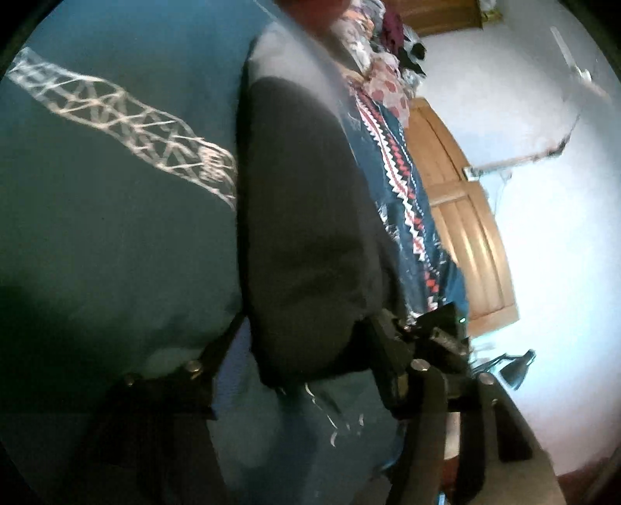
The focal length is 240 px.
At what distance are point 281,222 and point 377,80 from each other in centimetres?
123.5

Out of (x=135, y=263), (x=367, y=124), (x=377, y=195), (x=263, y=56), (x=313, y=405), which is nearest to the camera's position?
(x=135, y=263)

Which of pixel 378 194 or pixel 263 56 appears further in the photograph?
pixel 378 194

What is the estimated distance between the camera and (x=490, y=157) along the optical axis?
3.170 ft

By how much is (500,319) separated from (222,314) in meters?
1.215

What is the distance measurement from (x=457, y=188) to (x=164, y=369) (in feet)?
4.305

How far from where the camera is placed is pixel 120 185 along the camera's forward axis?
0.221ft

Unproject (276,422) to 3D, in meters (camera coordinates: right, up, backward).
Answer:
(-0.016, -0.085, -0.102)

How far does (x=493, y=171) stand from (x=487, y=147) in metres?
0.179

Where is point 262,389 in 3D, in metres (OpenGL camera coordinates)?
(-0.023, -0.066, -0.105)

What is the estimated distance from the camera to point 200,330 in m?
0.088

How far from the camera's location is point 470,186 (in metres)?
0.987

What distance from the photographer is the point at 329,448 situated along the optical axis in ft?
0.395

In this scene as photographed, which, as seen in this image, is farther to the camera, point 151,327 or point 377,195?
point 377,195

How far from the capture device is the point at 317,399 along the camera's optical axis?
0.133m

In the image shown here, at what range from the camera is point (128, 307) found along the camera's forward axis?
6.3 centimetres

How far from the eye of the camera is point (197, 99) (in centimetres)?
11.3
